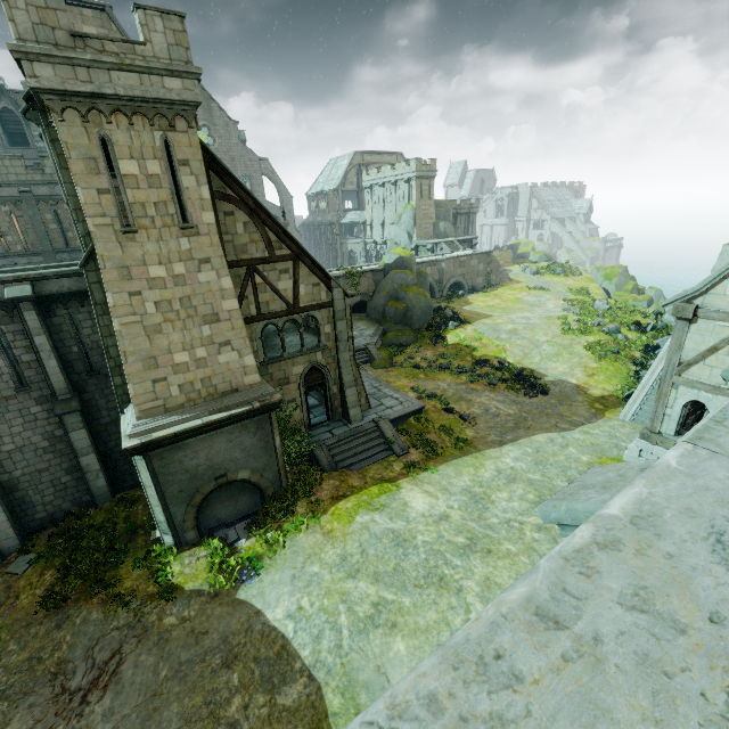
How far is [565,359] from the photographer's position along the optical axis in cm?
2789

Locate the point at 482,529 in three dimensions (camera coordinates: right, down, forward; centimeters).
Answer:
(449, 627, 1389)

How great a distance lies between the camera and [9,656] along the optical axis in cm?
1099

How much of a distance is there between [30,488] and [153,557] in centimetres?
640

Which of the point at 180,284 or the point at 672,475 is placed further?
the point at 180,284

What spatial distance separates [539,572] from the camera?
1.35 m

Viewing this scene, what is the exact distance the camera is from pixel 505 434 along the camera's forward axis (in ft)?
65.7

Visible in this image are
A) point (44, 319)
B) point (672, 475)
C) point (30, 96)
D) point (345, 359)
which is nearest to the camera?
point (672, 475)

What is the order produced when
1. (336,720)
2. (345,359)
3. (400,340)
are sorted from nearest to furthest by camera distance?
1. (336,720)
2. (345,359)
3. (400,340)

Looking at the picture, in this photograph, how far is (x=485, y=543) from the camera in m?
13.1

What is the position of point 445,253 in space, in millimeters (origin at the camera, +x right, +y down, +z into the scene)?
(10893, -14854, 48750)

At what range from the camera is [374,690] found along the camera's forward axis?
9.62m

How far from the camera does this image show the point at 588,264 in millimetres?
76562

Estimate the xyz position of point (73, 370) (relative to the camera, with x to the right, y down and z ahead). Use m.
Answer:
(-11.78, 0.25, 14.76)

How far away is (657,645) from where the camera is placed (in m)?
1.11

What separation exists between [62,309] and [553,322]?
115ft

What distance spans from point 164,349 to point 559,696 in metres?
13.4

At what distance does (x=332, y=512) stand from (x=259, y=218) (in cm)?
1239

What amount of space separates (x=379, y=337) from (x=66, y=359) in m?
24.6

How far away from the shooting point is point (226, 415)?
13.1 meters

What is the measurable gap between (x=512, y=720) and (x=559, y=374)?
29.0 meters

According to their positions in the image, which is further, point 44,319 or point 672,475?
point 44,319

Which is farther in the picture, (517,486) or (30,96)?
(517,486)
